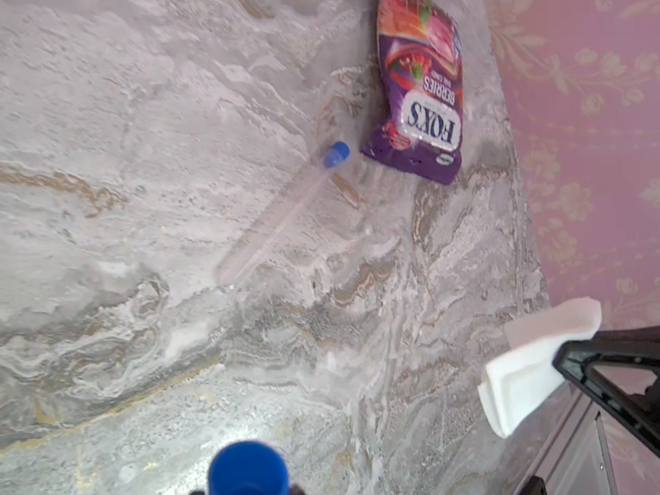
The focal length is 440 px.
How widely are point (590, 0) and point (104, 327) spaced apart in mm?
640

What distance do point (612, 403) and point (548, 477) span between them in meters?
0.440

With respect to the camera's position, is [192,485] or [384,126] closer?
[192,485]

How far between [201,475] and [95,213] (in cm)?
17.4

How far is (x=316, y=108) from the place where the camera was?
37.7cm

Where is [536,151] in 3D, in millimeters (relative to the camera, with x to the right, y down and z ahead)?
(277, -126, 693)

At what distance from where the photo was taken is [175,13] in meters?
0.289

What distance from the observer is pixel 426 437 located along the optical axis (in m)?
0.458

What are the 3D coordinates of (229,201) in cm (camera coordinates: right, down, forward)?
(-7.4, -3.1, 31.0)

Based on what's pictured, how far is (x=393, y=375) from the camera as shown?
429 millimetres

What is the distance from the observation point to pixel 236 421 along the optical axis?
30.4 cm

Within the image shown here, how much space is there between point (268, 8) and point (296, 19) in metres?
0.029

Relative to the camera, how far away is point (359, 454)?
39.0 centimetres

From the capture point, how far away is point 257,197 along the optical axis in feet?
1.078

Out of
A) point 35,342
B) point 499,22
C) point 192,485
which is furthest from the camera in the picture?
point 499,22

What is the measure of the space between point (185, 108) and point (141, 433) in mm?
199

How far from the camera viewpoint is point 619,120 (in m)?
0.624

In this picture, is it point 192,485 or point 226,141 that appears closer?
point 192,485

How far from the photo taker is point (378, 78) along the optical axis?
43.7 centimetres

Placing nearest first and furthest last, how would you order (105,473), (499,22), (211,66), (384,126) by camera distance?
(105,473)
(211,66)
(384,126)
(499,22)

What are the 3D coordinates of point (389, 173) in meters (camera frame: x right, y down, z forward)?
(0.051, -0.065, 0.441)

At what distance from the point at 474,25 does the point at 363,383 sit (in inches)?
16.36
